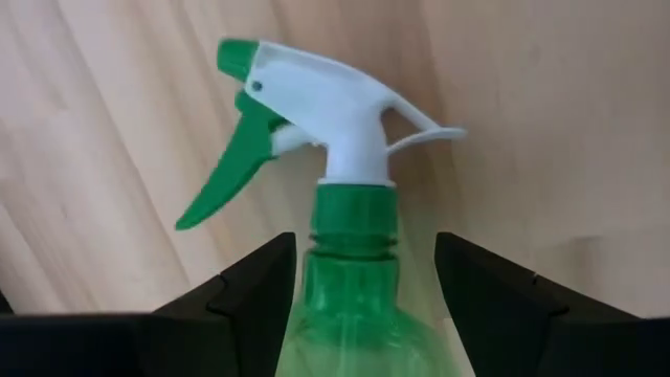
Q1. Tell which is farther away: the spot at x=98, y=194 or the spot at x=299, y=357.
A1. spot at x=98, y=194

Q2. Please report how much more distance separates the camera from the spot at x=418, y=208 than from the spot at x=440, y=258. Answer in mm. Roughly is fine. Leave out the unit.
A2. 34

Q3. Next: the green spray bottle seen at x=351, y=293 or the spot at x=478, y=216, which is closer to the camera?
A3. green spray bottle seen at x=351, y=293

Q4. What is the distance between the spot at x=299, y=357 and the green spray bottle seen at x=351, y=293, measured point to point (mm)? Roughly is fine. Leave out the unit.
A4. 26

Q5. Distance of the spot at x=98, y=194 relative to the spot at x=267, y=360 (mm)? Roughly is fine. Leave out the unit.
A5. 139

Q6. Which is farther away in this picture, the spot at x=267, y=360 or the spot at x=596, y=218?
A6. spot at x=596, y=218

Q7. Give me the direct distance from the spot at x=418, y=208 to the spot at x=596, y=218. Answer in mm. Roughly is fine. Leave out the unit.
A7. 65

